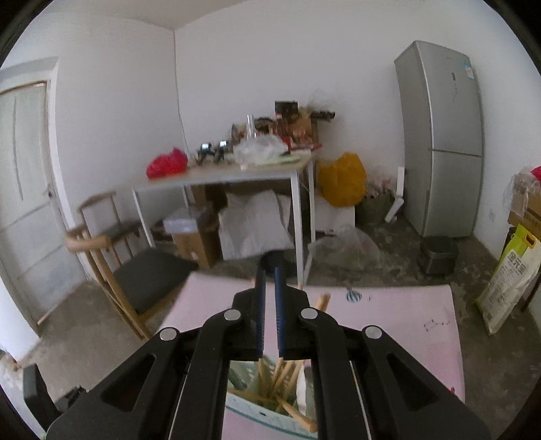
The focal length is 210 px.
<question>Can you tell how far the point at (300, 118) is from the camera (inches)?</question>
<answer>65.1 inches.</answer>
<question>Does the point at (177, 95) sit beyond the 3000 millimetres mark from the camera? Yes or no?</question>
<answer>No.</answer>
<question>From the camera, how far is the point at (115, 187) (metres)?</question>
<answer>Somewhere near 1.515 metres.</answer>
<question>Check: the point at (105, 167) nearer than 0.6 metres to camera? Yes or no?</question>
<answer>No.</answer>
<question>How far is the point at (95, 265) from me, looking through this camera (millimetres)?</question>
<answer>Maybe 671 millimetres.</answer>
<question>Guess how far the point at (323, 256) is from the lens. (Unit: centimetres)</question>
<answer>The point at (323, 256) sits about 131.5 centimetres away.</answer>
